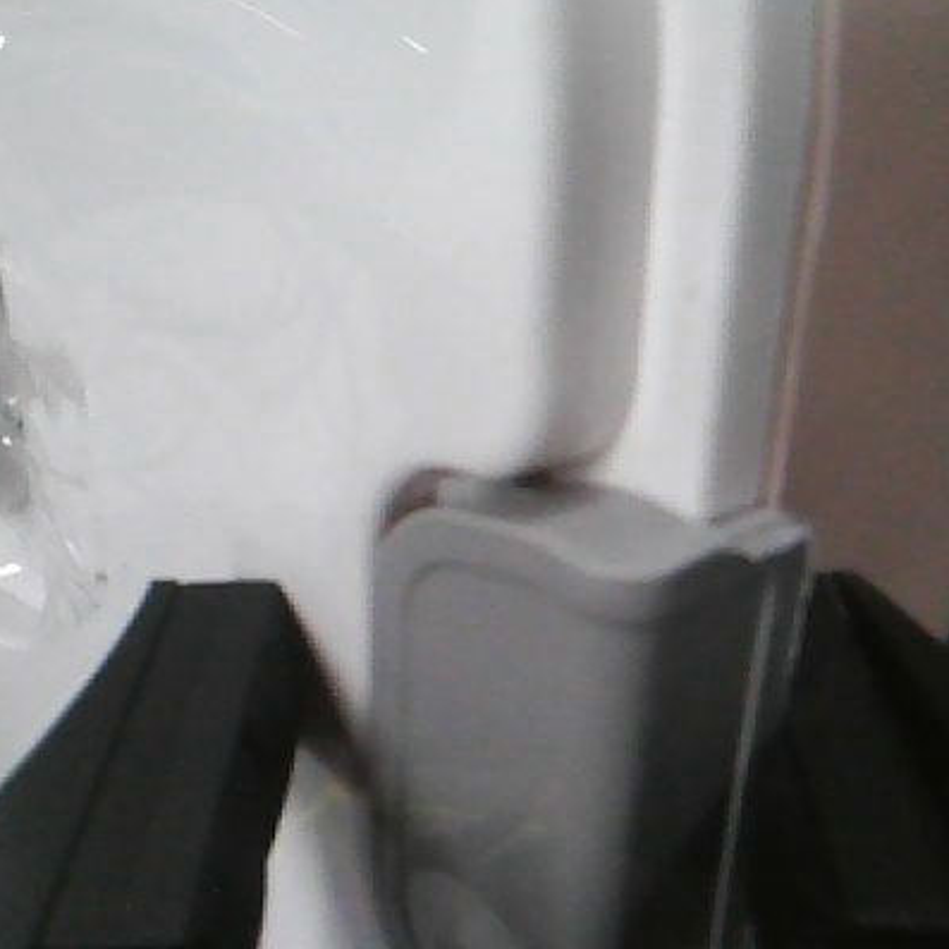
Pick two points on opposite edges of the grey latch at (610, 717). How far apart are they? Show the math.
Actual span ≈ 3.2 cm
Endpoints: (375, 713), (770, 721)
Span in pixels = sqrt((770 - 375)^2 + (721 - 713)^2) = 395 px
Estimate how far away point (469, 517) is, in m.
0.086
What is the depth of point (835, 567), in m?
0.098
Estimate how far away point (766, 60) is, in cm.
7.4
